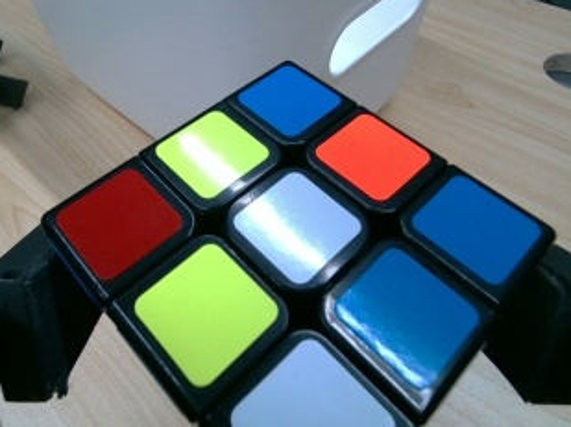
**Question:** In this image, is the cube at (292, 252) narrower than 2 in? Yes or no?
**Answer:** yes

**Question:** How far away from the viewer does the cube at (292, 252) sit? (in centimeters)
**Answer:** Looks like 6.6 cm.

